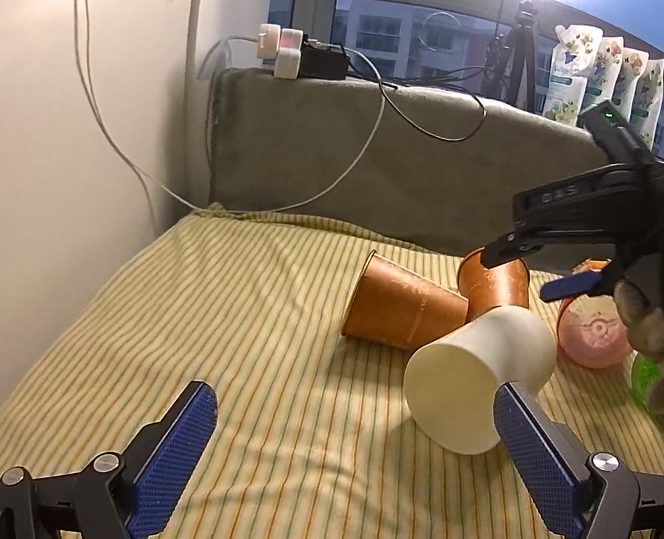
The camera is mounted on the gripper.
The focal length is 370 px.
point (315,155) camera distance	47.2 cm
point (134,228)–point (183,337) distance	22.8 cm
point (531,251) to point (315,155) dist	33.1 cm
Distance (point (299,72), point (426,330))	36.7 cm
nearer the camera, point (426,330) or point (134,228)	point (426,330)
distance from camera to point (183,337)	27.4 cm
point (299,72) distance from viewpoint	43.6 cm
closer: point (531,251) or point (283,157)	point (531,251)
